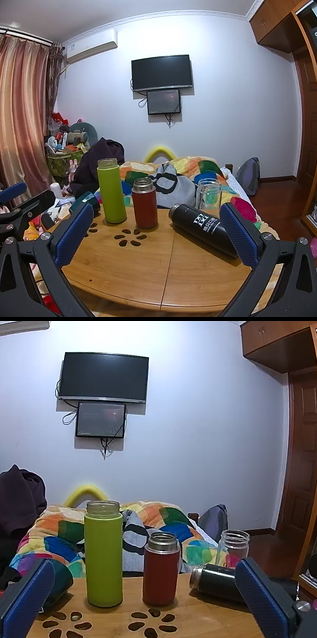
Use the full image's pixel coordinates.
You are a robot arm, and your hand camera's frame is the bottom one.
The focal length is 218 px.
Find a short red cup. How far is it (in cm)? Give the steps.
Pixel: (161, 574)
Edge pixels: (143, 568), (178, 570)
Size in pixels = sqrt((178 - 143)^2 + (570 - 568)^2) = 35 px
Actual size: about 6.1 cm
Distance from the camera = focal length * actual size / size in pixels = 218 * 6.1 / 35 = 38.0 cm
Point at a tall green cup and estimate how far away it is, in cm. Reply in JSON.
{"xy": [103, 554], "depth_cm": 33.0}
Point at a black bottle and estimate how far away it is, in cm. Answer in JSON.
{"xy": [216, 582], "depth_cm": 36.2}
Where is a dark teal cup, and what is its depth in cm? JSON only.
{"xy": [62, 580], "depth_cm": 33.6}
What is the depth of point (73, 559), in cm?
73.9
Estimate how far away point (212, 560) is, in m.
0.705
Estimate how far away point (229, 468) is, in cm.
211.0
